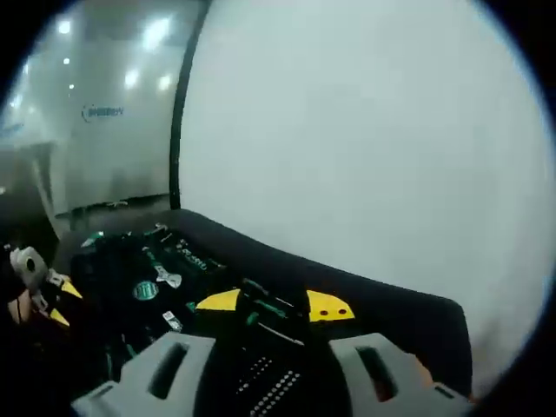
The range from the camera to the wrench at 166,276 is 292mm.
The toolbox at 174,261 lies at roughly 350mm from the camera.
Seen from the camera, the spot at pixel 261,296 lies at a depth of 292mm.
